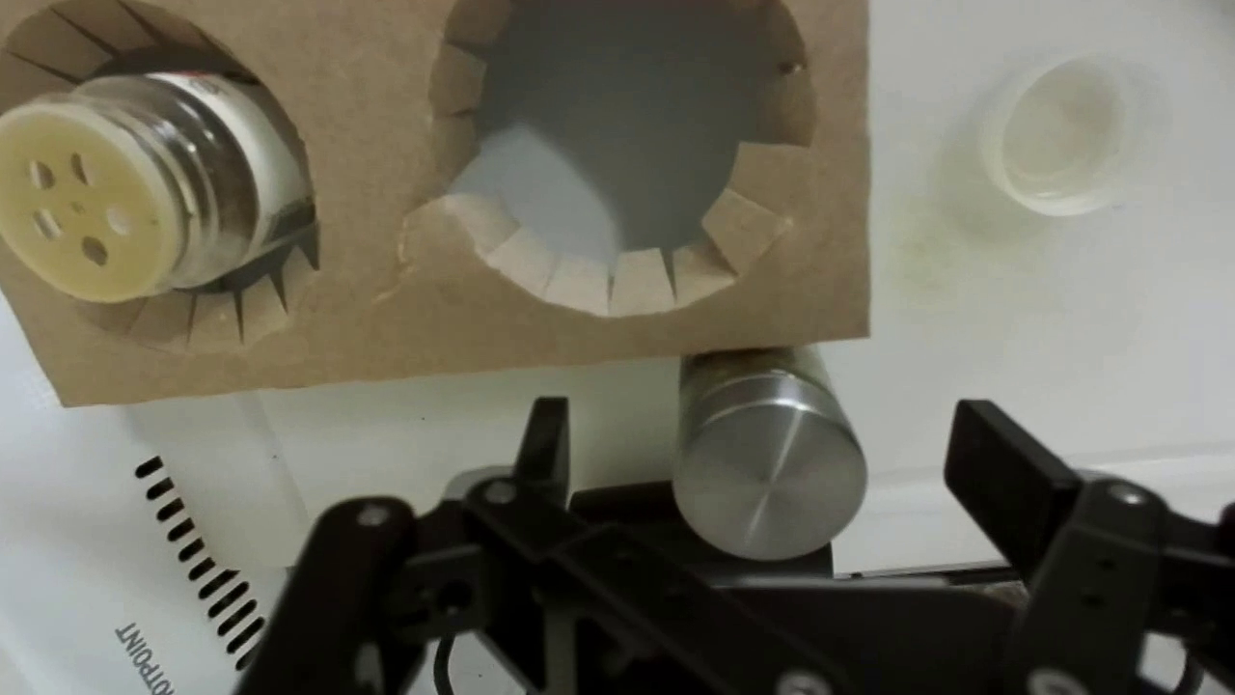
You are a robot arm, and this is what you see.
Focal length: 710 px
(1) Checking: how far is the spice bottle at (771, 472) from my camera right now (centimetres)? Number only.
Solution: 16.3
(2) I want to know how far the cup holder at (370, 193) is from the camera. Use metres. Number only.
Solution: 0.161
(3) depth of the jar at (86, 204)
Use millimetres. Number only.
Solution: 137
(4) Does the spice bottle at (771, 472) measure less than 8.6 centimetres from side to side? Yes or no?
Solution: Yes
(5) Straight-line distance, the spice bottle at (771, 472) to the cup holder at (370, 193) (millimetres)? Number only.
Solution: 112
